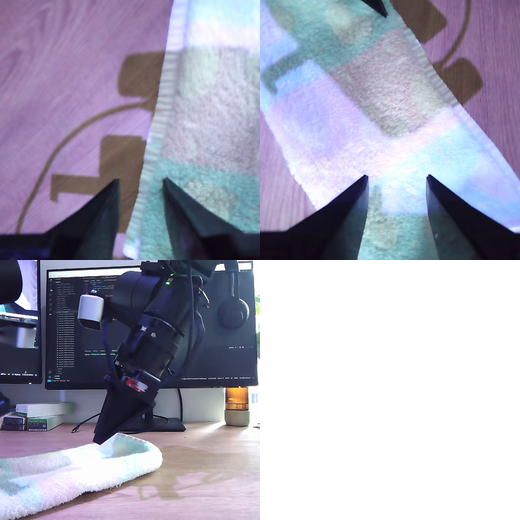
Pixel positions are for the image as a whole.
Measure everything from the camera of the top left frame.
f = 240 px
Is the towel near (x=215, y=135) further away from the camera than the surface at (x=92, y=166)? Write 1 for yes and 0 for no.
0
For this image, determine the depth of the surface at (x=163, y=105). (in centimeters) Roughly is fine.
16
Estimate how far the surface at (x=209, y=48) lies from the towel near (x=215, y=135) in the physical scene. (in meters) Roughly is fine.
0.05
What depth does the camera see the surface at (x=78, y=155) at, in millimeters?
177
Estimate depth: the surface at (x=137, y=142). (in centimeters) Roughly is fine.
16
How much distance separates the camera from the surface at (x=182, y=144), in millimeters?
140
